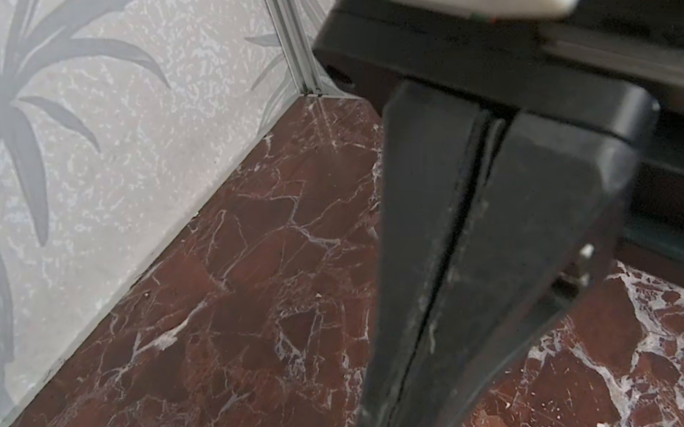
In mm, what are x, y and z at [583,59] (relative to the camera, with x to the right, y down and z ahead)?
(43, -26, 85)

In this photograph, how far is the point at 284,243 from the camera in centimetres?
59.1

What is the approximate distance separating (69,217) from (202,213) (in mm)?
154

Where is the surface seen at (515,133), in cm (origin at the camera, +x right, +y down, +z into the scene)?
(3.0, -1.3, 8.4)

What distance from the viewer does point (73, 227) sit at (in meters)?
0.592

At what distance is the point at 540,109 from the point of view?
83 millimetres

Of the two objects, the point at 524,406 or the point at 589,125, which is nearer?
the point at 589,125

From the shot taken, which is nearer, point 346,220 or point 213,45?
point 346,220

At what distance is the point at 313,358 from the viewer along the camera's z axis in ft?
1.534

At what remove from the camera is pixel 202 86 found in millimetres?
724

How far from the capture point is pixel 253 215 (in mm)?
644

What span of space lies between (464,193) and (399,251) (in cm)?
1.7

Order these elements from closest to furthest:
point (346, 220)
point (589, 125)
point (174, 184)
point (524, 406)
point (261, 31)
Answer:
point (589, 125), point (524, 406), point (346, 220), point (174, 184), point (261, 31)

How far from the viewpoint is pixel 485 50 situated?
0.090m

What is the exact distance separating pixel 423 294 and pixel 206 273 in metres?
0.530

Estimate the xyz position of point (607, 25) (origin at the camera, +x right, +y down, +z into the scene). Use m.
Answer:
(0.048, -0.031, 0.085)

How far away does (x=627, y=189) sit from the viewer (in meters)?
0.082

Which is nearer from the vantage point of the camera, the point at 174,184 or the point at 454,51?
the point at 454,51

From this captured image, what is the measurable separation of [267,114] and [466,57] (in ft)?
2.516

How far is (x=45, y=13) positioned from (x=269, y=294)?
363 mm

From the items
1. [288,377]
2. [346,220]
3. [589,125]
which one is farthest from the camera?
[346,220]

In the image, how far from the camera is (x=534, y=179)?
82mm

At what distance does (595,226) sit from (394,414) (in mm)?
51
